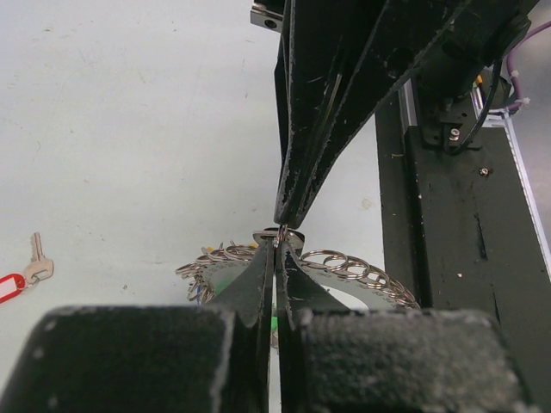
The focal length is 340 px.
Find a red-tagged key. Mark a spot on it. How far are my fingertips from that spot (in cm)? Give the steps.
Where the fingertips would meet: at (274, 249), depth ≈ 14.9 cm
Red-tagged key: at (12, 283), depth ≈ 31.2 cm
Ahead = object depth - fingertip depth = 31.2 - 14.9 = 16.3 cm
Right of the fingertips ≈ -24.7 cm
Down from the fingertips ≈ 5.2 cm
Total distance = √(ahead² + right² + down²) = √(16.3² + (-24.7)² + 5.2²) = 30.0 cm
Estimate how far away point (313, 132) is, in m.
0.12
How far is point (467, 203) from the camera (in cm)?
36.4
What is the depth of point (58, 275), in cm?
31.9
